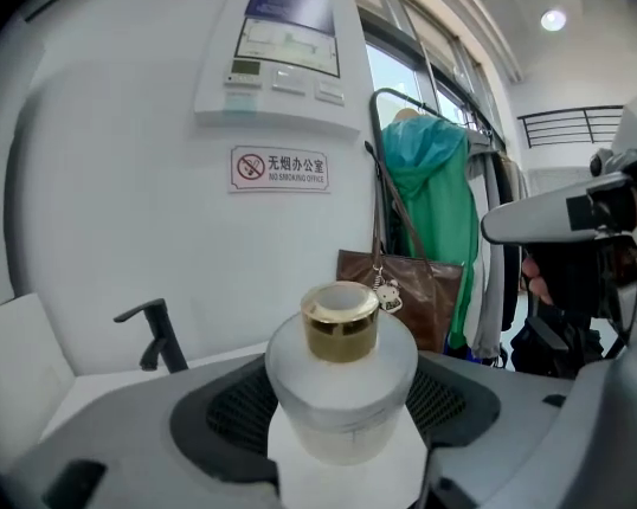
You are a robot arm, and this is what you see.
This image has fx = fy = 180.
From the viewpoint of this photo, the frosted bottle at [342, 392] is 1.9 inches away.
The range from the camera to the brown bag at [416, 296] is 15.9 inches.
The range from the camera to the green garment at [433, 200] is 18.8 inches.
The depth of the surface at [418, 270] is 16.7 inches.
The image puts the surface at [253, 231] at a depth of 16.1 inches.
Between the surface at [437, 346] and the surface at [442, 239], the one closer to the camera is the surface at [437, 346].
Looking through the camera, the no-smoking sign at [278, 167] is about 16.5 inches away.
